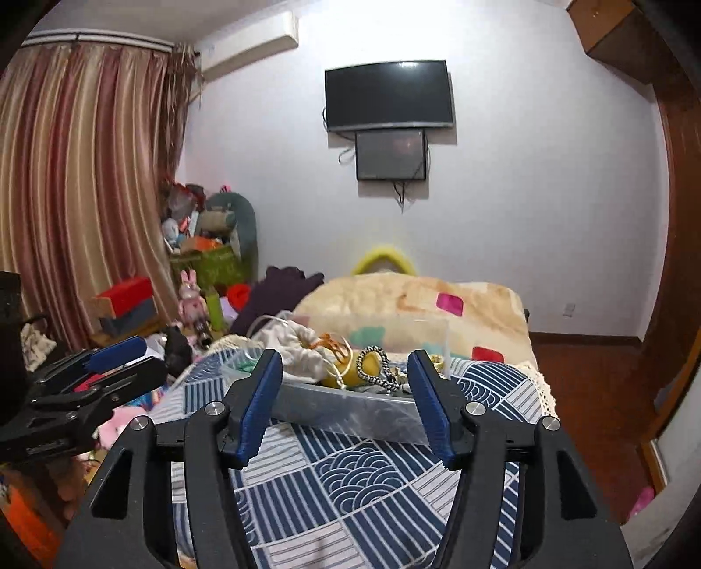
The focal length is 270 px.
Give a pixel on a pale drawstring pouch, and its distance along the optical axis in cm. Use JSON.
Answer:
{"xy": [297, 350], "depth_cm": 26.1}

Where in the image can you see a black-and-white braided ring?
(372,366)

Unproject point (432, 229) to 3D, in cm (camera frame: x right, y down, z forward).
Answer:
(51.7, -35.5, 147.5)

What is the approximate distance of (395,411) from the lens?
235 millimetres

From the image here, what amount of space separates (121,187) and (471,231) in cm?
224.5

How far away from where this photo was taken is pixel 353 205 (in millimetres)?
1578

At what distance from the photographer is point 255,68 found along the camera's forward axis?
139.1cm

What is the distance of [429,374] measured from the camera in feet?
0.322

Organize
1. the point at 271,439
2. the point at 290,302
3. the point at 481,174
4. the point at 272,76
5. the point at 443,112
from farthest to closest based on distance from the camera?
the point at 272,76 > the point at 481,174 > the point at 443,112 > the point at 290,302 > the point at 271,439

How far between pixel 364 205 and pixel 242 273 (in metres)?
0.950

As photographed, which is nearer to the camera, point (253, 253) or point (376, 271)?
point (376, 271)

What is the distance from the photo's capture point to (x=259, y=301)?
88.7 cm

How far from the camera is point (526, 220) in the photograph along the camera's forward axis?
4.123 feet

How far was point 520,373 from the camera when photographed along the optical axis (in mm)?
308

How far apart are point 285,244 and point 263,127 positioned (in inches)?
33.46

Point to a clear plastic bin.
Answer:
(350, 412)

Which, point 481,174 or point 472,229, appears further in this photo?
point 472,229

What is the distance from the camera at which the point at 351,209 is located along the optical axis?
62.66 inches

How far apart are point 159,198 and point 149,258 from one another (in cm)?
51.6

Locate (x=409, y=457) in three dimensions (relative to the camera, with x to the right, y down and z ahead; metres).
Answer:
(0.069, 0.170, 0.234)
